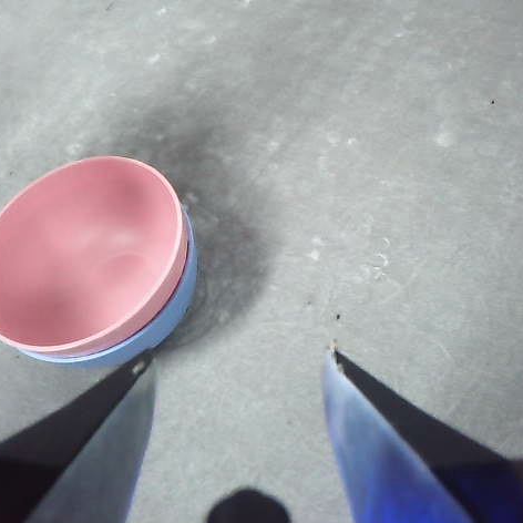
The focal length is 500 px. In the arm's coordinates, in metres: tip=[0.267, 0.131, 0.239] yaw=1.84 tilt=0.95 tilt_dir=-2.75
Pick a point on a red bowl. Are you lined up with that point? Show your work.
Red bowl: pixel (77, 254)
Spot straight below the gripper: (295, 509)
Error right in the image ≈ -0.167 m
Error up in the image ≈ 0.185 m
Image right, in the arm's axes = (cos(yaw), sin(yaw)) = (cos(1.84), sin(1.84)) = (-0.266, 0.964)
Image up, in the arm's axes = (-sin(yaw), cos(yaw)) = (-0.964, -0.266)
Move = error right × image right + error up × image up = -0.167 × (-0.266, 0.964) + 0.185 × (-0.964, -0.266) = (-0.134, -0.210) m
Target = tip + move = (0.267, 0.131) + (-0.134, -0.210) = (0.133, -0.079) m
Distance to move = √((-0.134)² + (-0.210)²) = 0.249 m
Lined up (within 0.02 m)? 0.249 ≥ 0.02, so no
